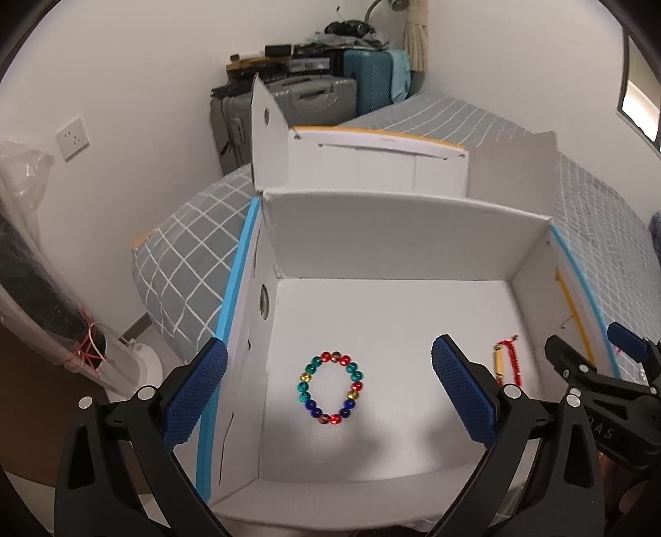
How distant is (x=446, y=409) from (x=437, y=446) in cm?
4.0

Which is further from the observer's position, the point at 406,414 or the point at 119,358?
the point at 119,358

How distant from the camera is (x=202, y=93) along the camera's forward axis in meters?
0.565

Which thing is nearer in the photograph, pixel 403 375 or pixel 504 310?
pixel 403 375

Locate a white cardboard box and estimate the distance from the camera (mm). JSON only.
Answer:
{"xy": [393, 231], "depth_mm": 241}

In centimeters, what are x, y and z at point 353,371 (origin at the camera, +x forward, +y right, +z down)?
(22.6, 2.3, 9.4)

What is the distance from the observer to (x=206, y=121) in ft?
2.093

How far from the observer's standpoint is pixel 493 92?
74.5cm

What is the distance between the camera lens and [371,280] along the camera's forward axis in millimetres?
300

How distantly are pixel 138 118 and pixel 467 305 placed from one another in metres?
0.866

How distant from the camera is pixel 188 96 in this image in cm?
53.8

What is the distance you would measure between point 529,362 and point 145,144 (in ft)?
3.158

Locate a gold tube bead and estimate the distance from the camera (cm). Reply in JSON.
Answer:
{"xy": [498, 363], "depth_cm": 22.4}

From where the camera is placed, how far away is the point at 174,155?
2.035 feet

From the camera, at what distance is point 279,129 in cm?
30.3

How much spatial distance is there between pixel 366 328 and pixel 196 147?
769mm

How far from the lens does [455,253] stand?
0.871 feet

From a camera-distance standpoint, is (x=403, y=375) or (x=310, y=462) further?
(x=403, y=375)

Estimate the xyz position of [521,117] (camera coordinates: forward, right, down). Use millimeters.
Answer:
(731, 862, -691)
